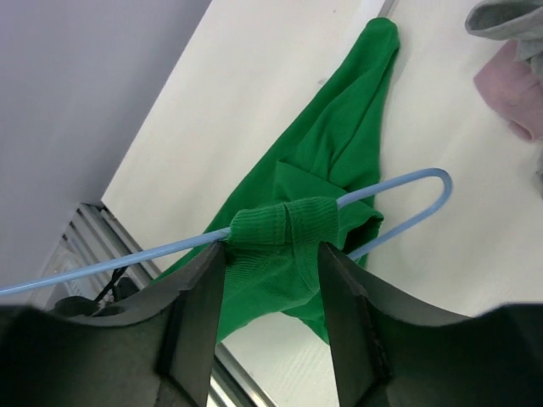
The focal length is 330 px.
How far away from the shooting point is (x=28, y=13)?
1.454ft

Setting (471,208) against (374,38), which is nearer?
(471,208)

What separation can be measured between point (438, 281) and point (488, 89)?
0.187 m

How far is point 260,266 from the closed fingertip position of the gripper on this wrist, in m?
0.010

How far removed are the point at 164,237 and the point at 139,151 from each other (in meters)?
0.178

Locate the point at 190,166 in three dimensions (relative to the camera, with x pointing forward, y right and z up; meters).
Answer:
(0.501, -0.127, 0.061)

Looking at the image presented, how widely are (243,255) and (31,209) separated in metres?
0.591

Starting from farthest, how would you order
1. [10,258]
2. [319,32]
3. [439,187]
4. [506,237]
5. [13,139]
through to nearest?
1. [10,258]
2. [13,139]
3. [319,32]
4. [439,187]
5. [506,237]

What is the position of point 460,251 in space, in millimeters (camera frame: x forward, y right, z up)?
(296, 167, -40)

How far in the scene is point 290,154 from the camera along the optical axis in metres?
0.395

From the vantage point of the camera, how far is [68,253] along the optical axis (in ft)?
2.009

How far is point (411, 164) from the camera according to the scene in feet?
1.101

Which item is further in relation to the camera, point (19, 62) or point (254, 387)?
point (19, 62)

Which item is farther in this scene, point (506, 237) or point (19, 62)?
point (19, 62)

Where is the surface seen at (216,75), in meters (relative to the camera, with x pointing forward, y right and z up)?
(0.515, -0.090, 0.205)

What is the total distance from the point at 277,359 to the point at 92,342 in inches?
13.84

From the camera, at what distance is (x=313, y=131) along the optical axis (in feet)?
1.244

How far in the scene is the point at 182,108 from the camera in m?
0.542

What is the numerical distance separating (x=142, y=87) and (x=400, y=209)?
19.83 inches

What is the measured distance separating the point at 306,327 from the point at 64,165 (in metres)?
0.501

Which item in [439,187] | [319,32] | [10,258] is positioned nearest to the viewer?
[439,187]

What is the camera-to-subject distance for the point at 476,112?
315 mm

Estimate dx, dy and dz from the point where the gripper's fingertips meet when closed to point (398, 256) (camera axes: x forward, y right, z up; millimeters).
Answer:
(173, 122, -29)

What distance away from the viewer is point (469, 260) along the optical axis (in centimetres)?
29.1

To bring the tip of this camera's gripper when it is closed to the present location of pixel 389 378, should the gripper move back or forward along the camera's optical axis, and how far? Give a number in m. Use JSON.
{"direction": "back", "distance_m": 0.087}

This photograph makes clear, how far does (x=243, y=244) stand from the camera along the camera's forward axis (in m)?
0.146

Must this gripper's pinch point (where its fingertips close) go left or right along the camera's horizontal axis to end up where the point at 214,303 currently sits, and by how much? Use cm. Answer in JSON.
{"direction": "left", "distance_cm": 2.0}
